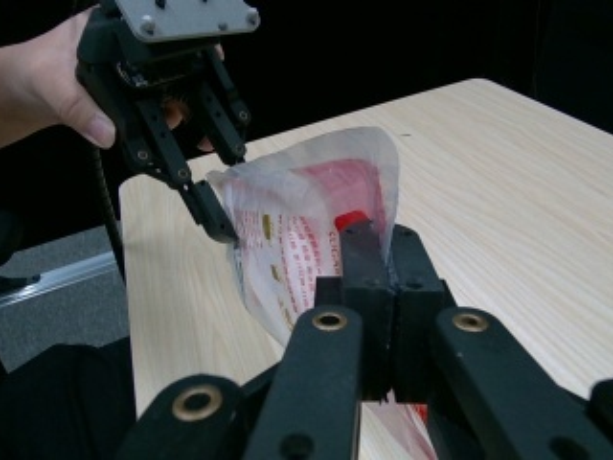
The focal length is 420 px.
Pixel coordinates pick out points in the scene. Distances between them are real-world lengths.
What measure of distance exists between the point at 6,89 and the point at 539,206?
18.20 inches

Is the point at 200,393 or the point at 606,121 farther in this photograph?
the point at 606,121

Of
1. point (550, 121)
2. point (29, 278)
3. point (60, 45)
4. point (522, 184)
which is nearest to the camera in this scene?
point (60, 45)

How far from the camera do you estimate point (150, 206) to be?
0.513m

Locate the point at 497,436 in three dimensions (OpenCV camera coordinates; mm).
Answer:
(24, 26, 51)

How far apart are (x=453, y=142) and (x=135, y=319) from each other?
0.423 metres

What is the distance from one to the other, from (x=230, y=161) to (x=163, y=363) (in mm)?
178

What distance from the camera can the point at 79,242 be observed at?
147.7 centimetres

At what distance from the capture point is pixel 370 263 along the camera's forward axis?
90 millimetres

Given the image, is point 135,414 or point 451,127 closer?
point 135,414

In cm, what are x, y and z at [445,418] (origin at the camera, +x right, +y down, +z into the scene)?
(2.5, 3.4, 7.3)

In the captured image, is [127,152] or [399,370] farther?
[127,152]

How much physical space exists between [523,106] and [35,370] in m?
0.691

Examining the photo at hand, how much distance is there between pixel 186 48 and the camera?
0.207m

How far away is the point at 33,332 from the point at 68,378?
0.968 meters

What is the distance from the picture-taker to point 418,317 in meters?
0.079

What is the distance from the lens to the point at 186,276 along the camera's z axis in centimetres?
41.1

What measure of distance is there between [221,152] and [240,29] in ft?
0.273

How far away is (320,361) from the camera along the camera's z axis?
63 mm

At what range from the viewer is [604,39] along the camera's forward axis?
1.270m

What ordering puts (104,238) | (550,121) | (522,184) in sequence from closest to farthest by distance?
(522,184) < (550,121) < (104,238)

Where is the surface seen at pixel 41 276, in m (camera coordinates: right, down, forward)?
(-0.832, 0.148, 1.367)

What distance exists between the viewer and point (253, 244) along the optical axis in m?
0.216
